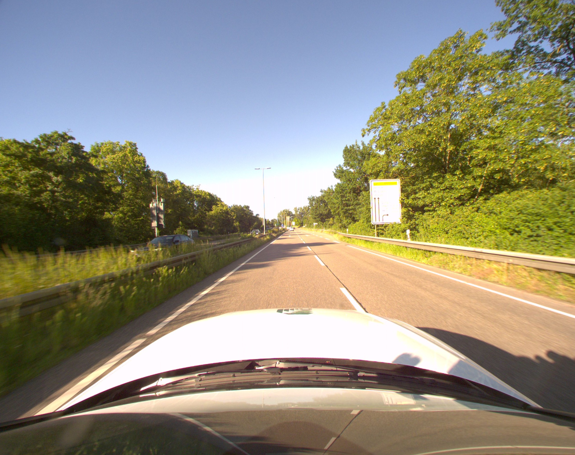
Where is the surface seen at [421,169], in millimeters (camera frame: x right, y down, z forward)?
(9916, -4242, 16372)

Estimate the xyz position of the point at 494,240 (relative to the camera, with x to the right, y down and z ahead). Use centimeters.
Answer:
(681, 46, 723)

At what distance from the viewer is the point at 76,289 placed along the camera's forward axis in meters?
3.62

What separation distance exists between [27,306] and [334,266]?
24.3 ft

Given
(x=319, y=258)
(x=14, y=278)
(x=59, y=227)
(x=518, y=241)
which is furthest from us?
(x=59, y=227)

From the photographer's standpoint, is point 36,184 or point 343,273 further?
point 36,184

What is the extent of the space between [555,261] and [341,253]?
7890mm

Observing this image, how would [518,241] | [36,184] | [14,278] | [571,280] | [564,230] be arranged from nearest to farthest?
[14,278] → [571,280] → [564,230] → [518,241] → [36,184]

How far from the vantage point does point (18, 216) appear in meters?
13.4

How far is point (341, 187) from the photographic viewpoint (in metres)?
35.4

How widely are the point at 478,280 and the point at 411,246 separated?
14.6ft

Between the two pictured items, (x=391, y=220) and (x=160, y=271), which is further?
(x=391, y=220)

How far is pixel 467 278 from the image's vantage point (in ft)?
19.6

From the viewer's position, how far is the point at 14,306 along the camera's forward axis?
9.23 ft

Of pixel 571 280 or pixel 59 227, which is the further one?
pixel 59 227

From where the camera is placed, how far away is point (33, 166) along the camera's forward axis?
670 inches

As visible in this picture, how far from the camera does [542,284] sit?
14.9 ft

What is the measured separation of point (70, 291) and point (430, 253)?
1074cm

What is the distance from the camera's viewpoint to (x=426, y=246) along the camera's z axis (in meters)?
8.83

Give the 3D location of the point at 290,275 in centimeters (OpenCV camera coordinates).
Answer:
(-2, 154, 685)

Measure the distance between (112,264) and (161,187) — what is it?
27.0m

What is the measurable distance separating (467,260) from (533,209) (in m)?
3.19

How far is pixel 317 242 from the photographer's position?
21.6m
